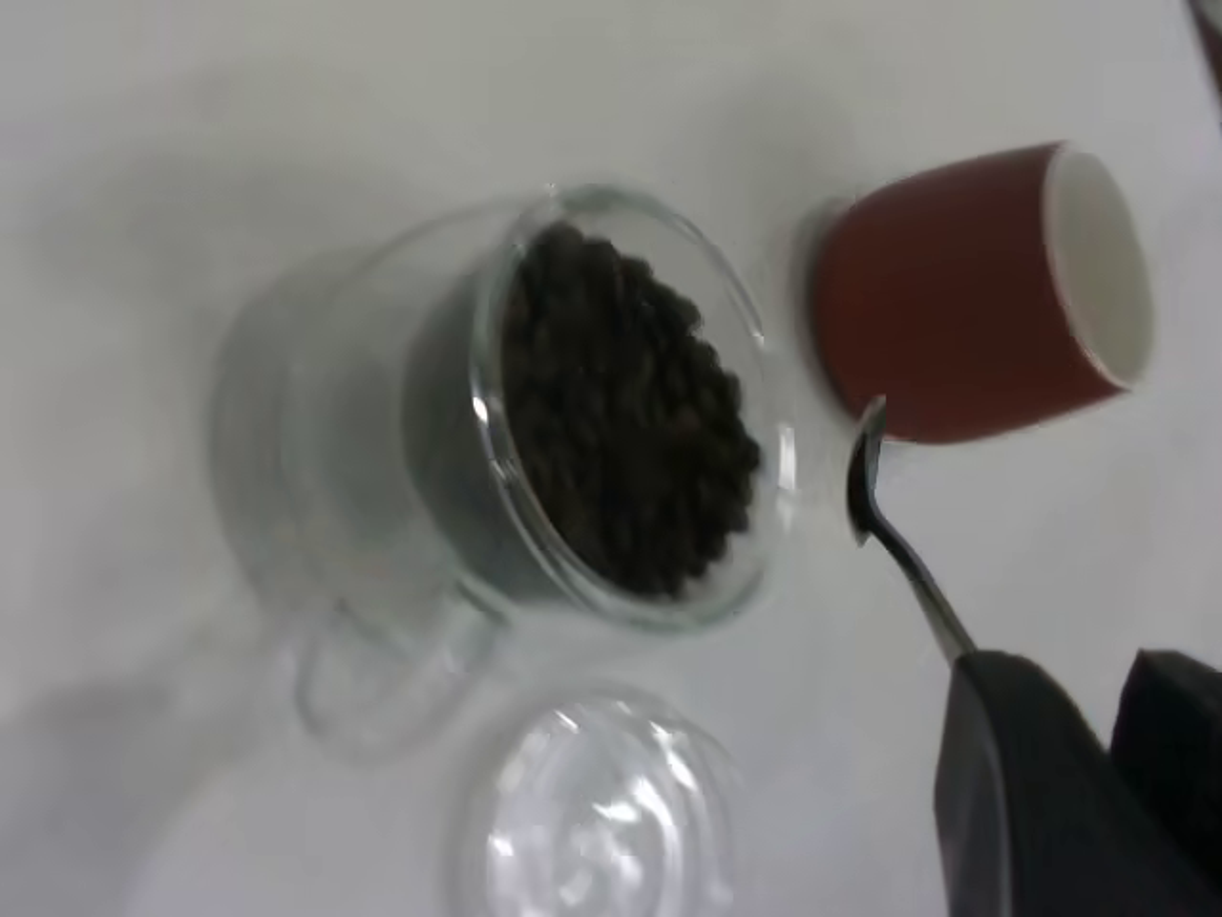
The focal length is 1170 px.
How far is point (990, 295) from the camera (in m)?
0.35
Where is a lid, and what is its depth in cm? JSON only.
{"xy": [600, 820], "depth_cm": 30.5}
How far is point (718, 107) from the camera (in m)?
0.39
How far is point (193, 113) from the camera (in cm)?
25.4
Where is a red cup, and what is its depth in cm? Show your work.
Location: (982, 297)
Endpoints: (815, 344), (1140, 251)
Size in pixels = √((1140 − 815)² + (344 − 251)²) = 338 px
Physical size ≈ 11.2 cm
Depth = focal length × physical size ÷ size in pixels = 1170 × 11.2 ÷ 338 = 38.8 cm
